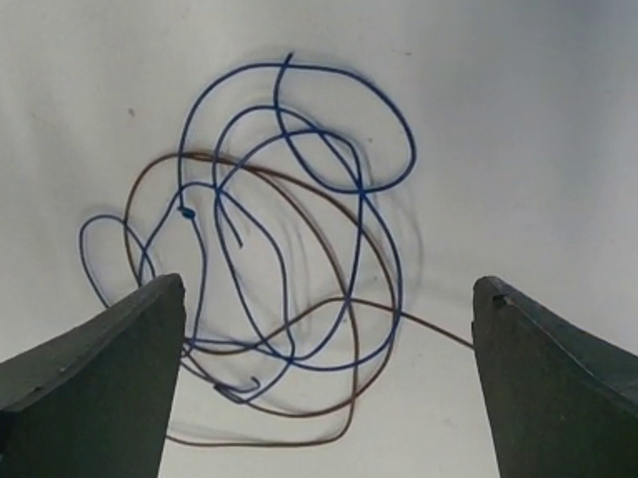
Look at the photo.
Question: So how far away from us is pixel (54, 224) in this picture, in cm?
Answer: about 37.5 cm

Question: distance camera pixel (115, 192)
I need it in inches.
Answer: about 13.5 in

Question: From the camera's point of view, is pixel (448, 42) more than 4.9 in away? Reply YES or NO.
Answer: YES

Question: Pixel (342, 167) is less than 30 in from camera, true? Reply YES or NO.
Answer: YES

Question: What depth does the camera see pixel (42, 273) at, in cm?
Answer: about 39.6 cm

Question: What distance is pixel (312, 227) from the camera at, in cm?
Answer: about 29.1 cm

